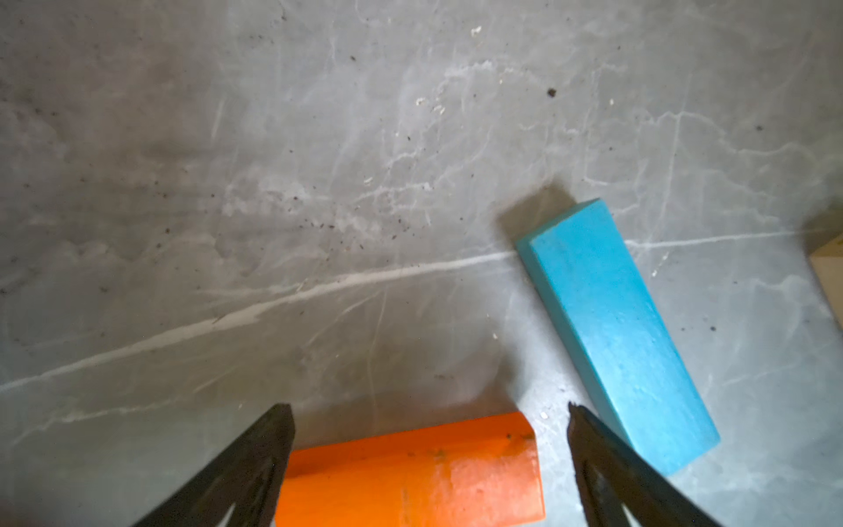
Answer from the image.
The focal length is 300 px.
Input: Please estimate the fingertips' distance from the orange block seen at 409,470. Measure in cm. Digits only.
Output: 1.7
